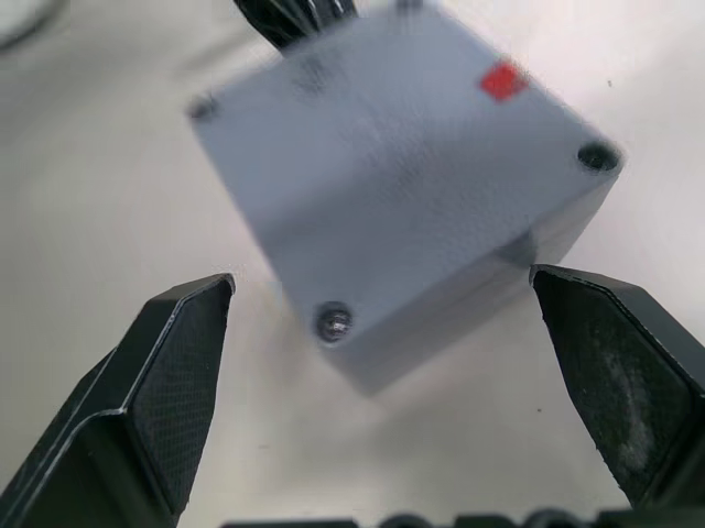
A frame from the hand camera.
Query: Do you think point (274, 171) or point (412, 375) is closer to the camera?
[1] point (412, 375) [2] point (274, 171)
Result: [2] point (274, 171)
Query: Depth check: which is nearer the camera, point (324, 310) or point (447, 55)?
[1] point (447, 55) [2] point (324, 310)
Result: [2] point (324, 310)
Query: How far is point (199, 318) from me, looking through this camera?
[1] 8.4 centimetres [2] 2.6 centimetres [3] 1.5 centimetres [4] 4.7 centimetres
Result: [1] 8.4 centimetres
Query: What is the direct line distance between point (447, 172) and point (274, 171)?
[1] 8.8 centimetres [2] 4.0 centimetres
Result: [2] 4.0 centimetres
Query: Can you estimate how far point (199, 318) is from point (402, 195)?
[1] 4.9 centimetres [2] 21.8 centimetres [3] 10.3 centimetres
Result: [1] 4.9 centimetres
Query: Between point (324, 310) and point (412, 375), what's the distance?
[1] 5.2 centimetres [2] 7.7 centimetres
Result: [1] 5.2 centimetres
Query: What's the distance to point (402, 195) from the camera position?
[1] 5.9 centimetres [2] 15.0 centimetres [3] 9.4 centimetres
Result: [3] 9.4 centimetres
